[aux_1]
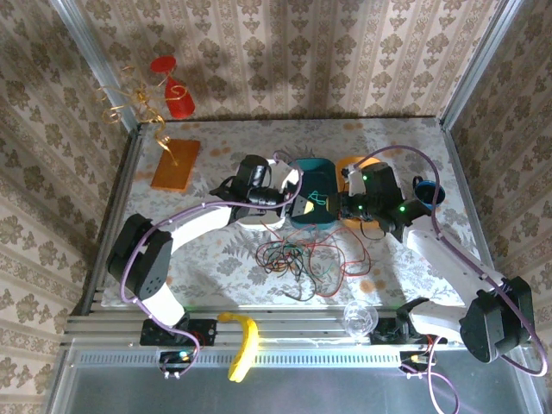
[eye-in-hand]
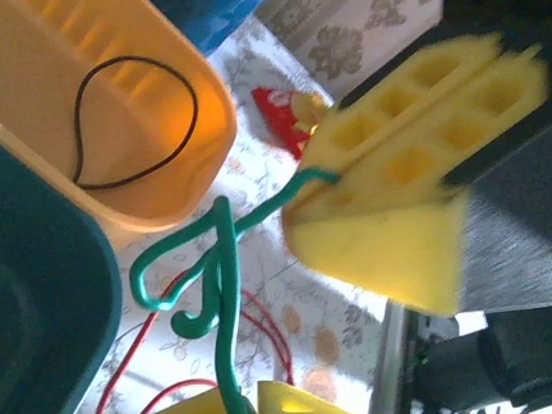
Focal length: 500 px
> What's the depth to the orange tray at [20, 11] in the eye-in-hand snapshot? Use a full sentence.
The image puts the orange tray at [20, 11] in the eye-in-hand snapshot at a depth of 32.1 centimetres.
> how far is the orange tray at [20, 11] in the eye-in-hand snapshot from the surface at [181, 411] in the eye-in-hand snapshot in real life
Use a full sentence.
The segment joining the surface at [181, 411] in the eye-in-hand snapshot and the orange tray at [20, 11] in the eye-in-hand snapshot has a length of 33.0 centimetres.
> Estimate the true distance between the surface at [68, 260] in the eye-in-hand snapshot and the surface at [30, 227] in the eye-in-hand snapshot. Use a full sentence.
The estimated distance from the surface at [30, 227] in the eye-in-hand snapshot to the surface at [68, 260] in the eye-in-hand snapshot is 2.3 centimetres.
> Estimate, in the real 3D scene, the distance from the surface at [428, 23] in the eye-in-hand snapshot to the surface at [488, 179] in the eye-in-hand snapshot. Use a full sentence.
The distance of the surface at [428, 23] in the eye-in-hand snapshot from the surface at [488, 179] in the eye-in-hand snapshot is about 53.1 centimetres.
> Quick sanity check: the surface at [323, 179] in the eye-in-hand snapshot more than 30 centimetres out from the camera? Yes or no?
no
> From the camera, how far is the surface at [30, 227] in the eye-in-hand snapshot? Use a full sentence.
Seen from the camera, the surface at [30, 227] in the eye-in-hand snapshot lies at a depth of 21.7 centimetres.
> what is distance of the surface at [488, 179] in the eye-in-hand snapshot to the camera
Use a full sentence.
The depth of the surface at [488, 179] in the eye-in-hand snapshot is 9.6 centimetres.
